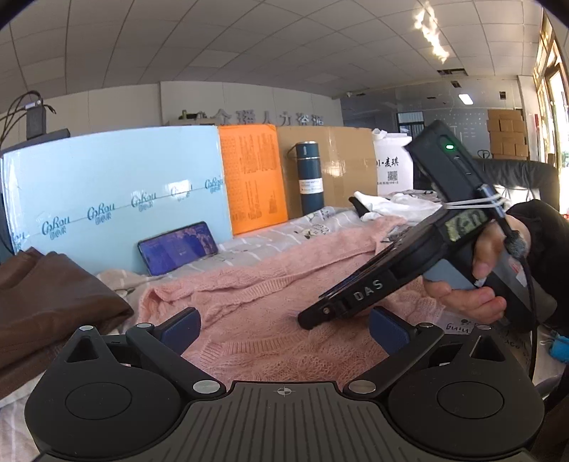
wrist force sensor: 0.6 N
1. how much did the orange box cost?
I can't tell its price from a photo.
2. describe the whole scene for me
A pinkish knit garment is laid out on a table, with blue, orange and brown boxes standing behind it. On the right, someone's hand holds a black gripper device over the fabric. The background is an indoor room with a tiled ceiling and stacked cardboard boxes.
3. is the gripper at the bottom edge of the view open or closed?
open
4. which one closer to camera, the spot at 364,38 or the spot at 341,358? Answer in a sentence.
Between the spot at 364,38 and the spot at 341,358, the one that comes first in depth is the spot at 341,358.
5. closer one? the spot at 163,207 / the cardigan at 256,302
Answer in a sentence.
Of the cardigan at 256,302 and the spot at 163,207, the one nearer the lens is the cardigan at 256,302.
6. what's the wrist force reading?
0.6 N
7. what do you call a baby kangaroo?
A baby kangaroo is called a joey.
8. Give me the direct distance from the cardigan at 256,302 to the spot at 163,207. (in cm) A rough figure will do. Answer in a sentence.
As the crow flies, the cardigan at 256,302 to the spot at 163,207 is 29 centimetres.
